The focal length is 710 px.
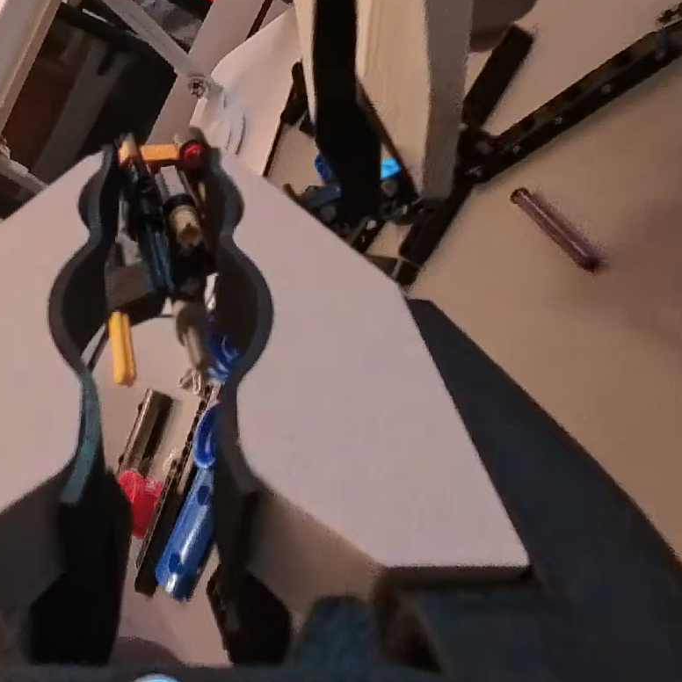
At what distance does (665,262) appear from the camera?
20.5cm

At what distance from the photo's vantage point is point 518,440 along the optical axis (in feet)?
0.277

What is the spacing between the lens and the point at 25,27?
0.355m

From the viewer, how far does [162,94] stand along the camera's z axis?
1436 millimetres

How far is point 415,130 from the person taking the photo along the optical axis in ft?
0.430

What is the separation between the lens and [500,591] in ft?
0.233

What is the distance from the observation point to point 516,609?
7.0cm
